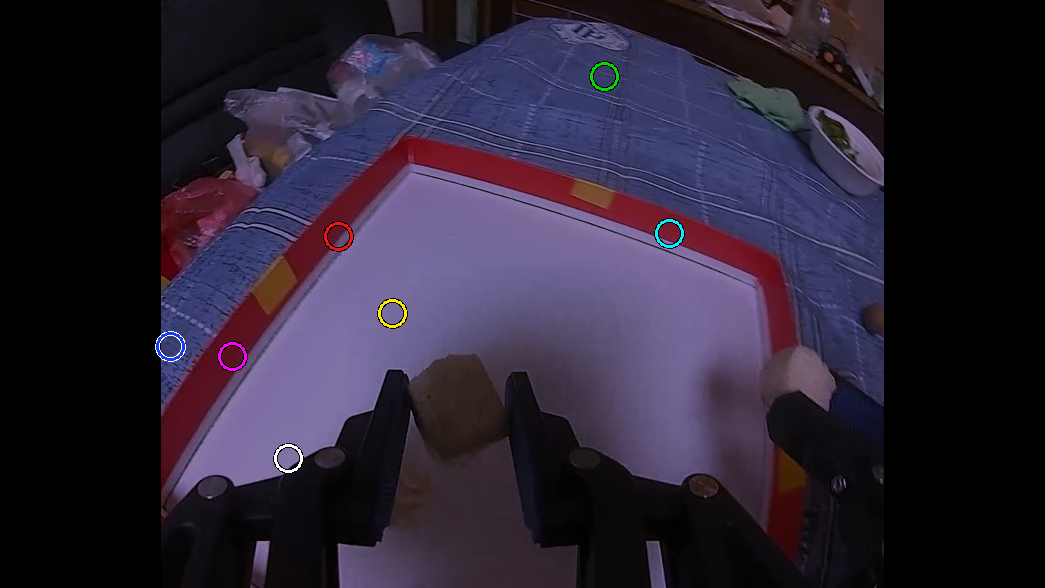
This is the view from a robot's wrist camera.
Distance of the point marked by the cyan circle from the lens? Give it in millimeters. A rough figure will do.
229
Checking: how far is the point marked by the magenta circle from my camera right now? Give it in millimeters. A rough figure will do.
133
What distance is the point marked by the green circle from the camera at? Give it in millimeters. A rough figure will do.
405
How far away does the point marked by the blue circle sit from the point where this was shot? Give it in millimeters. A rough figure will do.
134
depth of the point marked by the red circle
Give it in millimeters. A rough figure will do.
191
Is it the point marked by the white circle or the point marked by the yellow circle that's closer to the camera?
point marked by the white circle
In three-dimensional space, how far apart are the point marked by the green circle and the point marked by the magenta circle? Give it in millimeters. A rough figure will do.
443
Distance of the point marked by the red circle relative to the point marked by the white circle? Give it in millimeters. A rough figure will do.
116
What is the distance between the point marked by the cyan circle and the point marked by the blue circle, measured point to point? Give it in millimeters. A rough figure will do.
277
